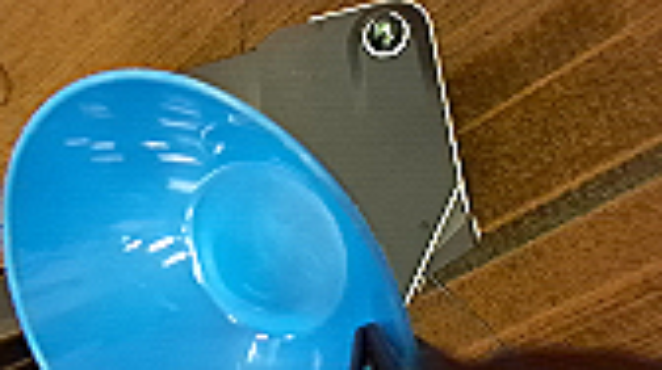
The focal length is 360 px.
(1) Depth estimate for the bright blue bowl at pixel (187,226), please.
Solution: 180 mm
(2) Depth estimate for pixel (301,230), please.
Solution: 159 mm
(3) Depth estimate for pixel (459,202), please.
Solution: 410 mm
(4) Depth estimate for pixel (392,84), please.
Solution: 414 mm
(5) Depth estimate for pixel (435,324), please.
Solution: 675 mm
(6) Depth estimate for pixel (419,265), please.
Solution: 412 mm
(7) Depth of pixel (368,206) from the viewer?
Solution: 434 mm
(8) how far is the bright blue bowl at pixel (187,226) from pixel (459,202) in real life
Solution: 319 mm
